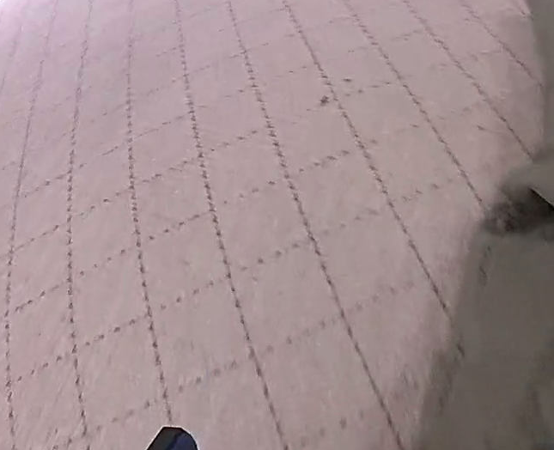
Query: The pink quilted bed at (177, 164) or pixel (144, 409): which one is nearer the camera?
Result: Pixel (144, 409).
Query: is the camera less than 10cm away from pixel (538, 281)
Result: Nope.
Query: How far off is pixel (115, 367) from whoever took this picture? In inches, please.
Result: 7.4in.
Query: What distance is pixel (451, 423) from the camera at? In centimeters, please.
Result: 11.7cm.
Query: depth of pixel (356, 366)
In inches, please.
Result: 6.8in.
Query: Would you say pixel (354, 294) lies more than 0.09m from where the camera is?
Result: Yep.
